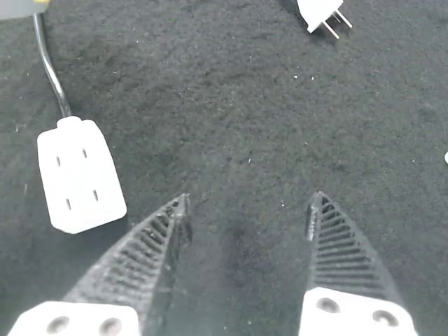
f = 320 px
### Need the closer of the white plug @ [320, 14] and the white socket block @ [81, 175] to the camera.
the white socket block

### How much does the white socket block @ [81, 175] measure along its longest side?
5.3cm

